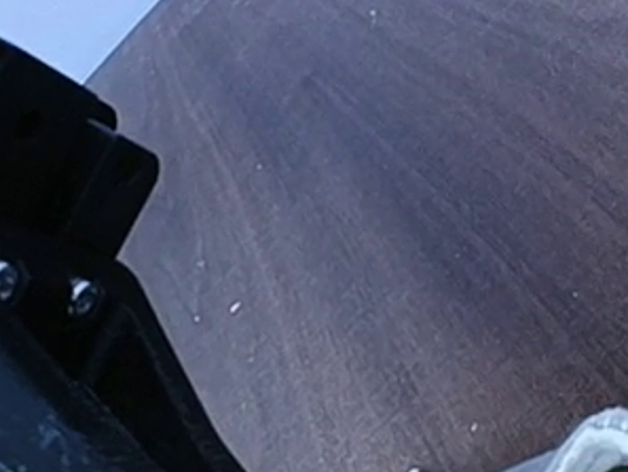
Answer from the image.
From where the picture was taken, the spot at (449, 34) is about 27.8 cm away.
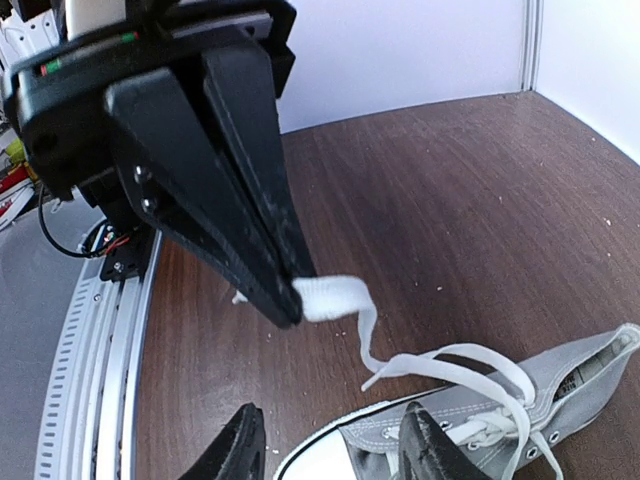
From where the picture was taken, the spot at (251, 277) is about 8.6 cm away.
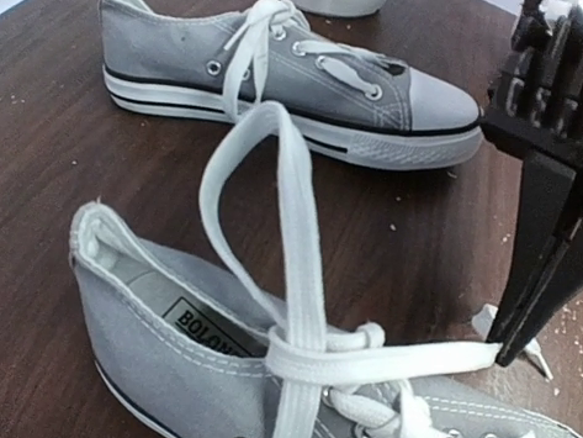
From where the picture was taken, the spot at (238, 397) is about 11.4 cm away.
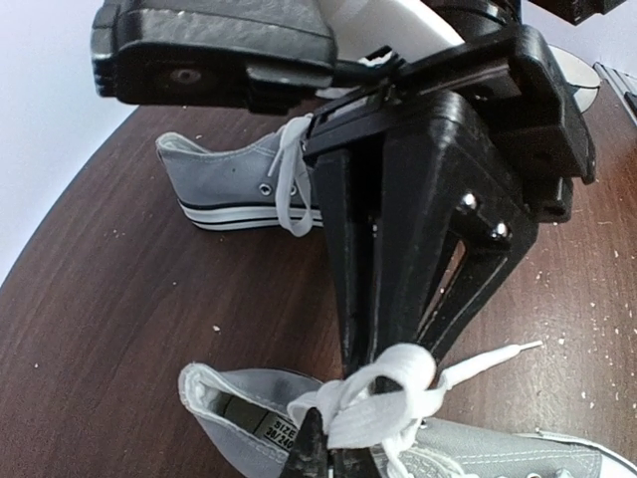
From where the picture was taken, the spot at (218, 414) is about 12.2 cm away.
